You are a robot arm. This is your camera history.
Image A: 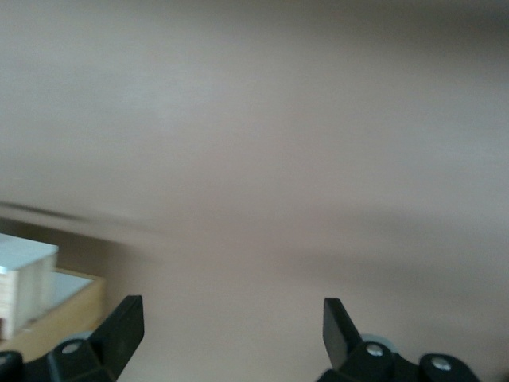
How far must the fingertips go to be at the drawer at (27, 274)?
0.357 metres.
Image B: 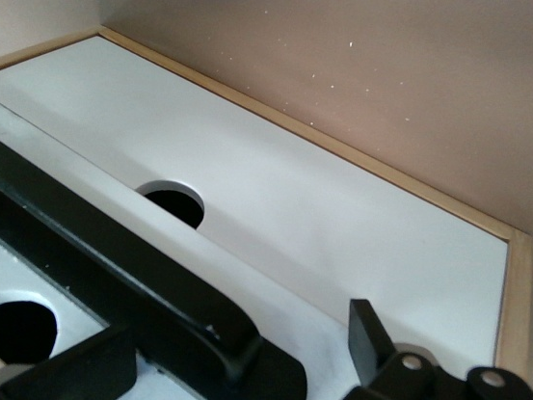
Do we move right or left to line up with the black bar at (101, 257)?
Left.
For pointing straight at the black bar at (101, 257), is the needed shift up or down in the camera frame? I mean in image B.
Up.
